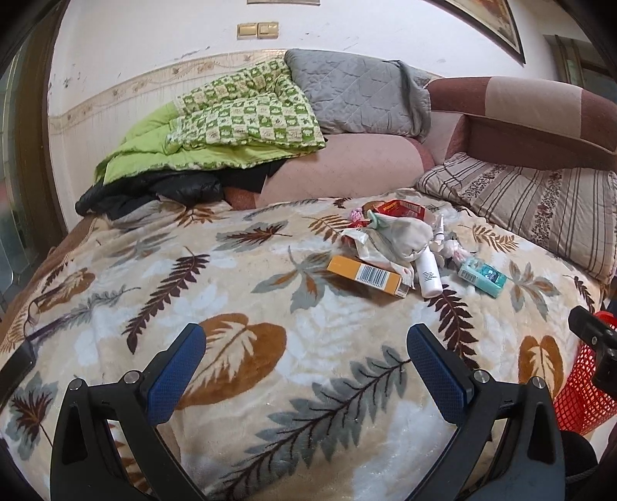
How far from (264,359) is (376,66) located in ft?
3.45

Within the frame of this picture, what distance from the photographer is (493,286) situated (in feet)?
0.86

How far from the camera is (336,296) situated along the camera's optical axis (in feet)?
0.98

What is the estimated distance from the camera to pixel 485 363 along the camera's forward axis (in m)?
0.18

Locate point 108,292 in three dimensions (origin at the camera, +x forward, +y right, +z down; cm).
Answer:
(28.3, -32.3, 5.9)

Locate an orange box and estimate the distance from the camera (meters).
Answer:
[366,276], 0.287 meters

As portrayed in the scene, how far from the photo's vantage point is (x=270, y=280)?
1.083 feet

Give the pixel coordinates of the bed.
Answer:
[246, 270]

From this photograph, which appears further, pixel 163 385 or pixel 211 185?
pixel 211 185

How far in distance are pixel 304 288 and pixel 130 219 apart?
1.651 feet

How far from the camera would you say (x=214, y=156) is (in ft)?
1.89

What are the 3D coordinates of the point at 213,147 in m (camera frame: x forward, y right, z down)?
(0.573, -0.262, -0.304)

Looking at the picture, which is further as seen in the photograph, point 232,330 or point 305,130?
point 305,130

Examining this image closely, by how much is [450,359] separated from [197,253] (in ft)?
1.35

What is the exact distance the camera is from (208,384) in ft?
0.58

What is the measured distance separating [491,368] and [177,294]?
0.40m

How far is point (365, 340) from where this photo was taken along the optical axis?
0.23 metres

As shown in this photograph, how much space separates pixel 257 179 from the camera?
0.66 metres

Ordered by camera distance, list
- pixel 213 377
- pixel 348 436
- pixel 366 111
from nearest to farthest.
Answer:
pixel 348 436 < pixel 213 377 < pixel 366 111
